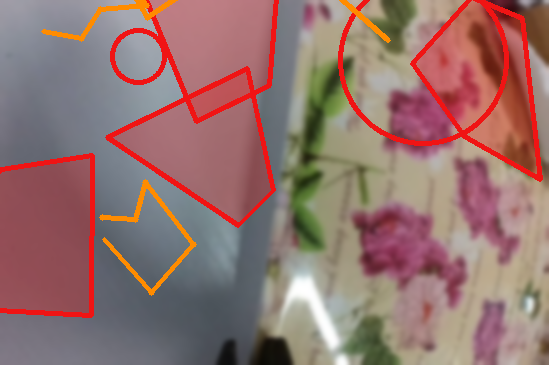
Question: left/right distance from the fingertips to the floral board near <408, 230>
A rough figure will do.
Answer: The left-right offset of the floral board near <408, 230> with respect to the end effector is 2 inches right.

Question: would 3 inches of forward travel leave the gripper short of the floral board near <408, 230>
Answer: No

